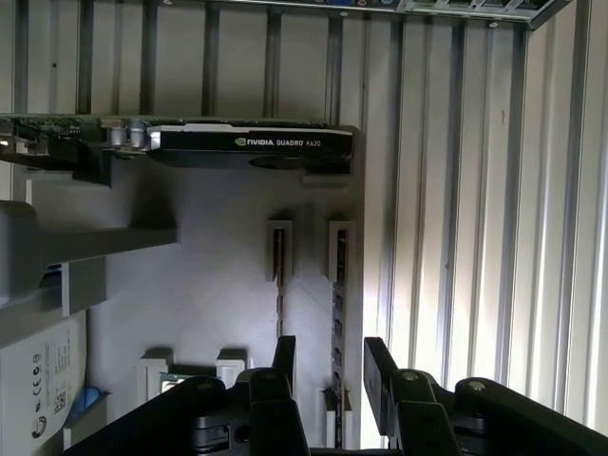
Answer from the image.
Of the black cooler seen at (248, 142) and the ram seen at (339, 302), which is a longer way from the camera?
the ram
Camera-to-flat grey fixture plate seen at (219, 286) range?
23.4 cm
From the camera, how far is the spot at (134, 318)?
23.3 cm
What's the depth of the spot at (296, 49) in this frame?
23.4 cm
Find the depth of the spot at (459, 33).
23.8 cm
